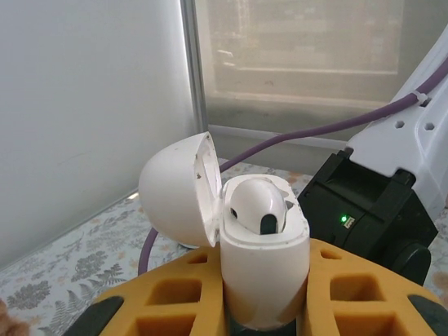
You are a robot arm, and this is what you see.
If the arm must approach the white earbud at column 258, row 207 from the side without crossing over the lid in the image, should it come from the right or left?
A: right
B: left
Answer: A
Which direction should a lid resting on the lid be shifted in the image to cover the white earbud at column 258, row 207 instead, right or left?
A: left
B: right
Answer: B
